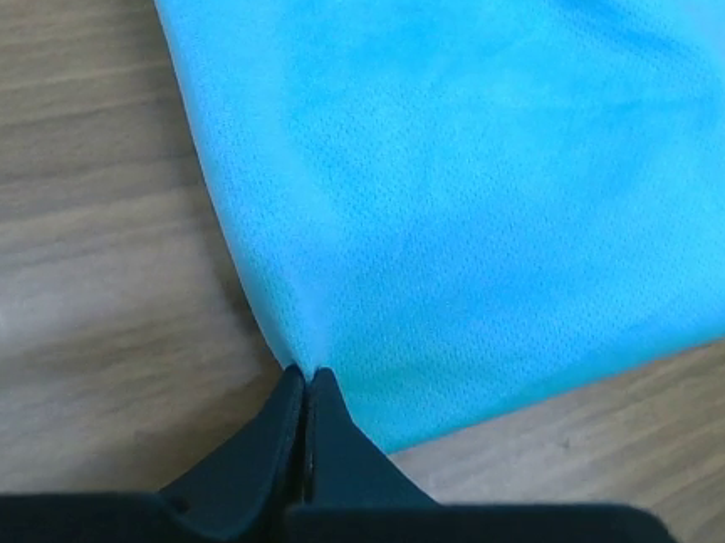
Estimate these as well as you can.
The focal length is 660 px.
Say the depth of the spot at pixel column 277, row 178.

14.5 cm

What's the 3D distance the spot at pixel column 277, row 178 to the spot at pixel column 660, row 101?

10.3 cm

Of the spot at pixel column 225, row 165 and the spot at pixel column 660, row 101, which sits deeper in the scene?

The spot at pixel column 660, row 101

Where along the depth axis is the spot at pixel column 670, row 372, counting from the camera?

18.7 cm

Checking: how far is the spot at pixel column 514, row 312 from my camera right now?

15.6 cm

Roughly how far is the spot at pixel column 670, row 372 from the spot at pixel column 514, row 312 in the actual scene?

6.3 cm

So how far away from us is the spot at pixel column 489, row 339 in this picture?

15.4 cm

